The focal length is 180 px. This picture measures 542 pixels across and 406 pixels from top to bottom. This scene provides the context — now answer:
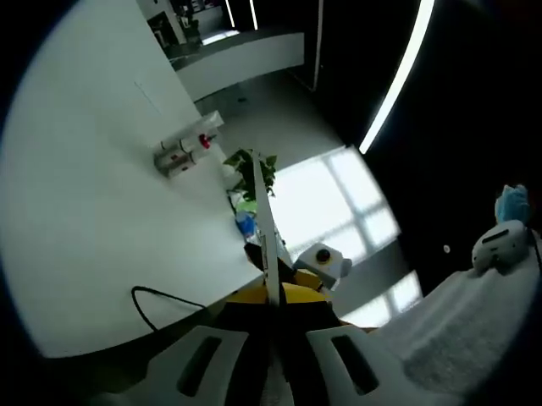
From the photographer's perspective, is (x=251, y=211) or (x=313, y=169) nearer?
(x=251, y=211)

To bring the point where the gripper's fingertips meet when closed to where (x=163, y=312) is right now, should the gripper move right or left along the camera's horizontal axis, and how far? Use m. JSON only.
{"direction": "left", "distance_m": 0.163}

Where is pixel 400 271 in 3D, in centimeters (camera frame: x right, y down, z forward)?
(196.4, 107.4, 214.7)

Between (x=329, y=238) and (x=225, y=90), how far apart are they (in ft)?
11.193

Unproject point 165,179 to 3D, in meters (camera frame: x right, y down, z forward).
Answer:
(-0.268, -0.058, 0.382)

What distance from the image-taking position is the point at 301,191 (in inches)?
102.26

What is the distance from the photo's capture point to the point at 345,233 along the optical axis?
240.4 cm

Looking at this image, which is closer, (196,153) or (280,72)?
(196,153)

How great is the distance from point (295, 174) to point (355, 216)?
1098 mm

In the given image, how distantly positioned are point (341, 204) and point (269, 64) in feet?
8.493

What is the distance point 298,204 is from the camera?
2.548 metres

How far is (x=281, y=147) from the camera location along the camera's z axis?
2.748m

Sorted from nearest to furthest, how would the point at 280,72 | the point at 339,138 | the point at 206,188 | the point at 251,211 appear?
the point at 206,188 → the point at 251,211 → the point at 339,138 → the point at 280,72

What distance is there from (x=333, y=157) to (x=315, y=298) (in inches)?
114.67

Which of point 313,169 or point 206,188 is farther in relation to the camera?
point 313,169

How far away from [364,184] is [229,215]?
2395 millimetres

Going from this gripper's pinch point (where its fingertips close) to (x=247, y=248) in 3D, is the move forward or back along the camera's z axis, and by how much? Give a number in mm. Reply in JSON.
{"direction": "forward", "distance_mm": 87}

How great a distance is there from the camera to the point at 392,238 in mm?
2316

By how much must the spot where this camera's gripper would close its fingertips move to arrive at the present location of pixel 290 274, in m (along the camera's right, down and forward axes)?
(0.026, 0.054, 0.124)

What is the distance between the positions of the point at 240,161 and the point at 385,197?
8.008ft

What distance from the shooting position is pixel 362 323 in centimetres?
196.5

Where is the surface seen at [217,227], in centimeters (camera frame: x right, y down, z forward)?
(-21.2, 9.2, 64.0)

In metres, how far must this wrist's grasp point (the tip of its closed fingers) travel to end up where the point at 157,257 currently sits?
0.235

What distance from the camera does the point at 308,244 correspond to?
2.394 metres

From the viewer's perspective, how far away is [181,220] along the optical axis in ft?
1.301

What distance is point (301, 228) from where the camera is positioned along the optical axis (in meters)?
2.455

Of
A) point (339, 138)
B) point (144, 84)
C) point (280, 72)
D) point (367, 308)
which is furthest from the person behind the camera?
point (280, 72)
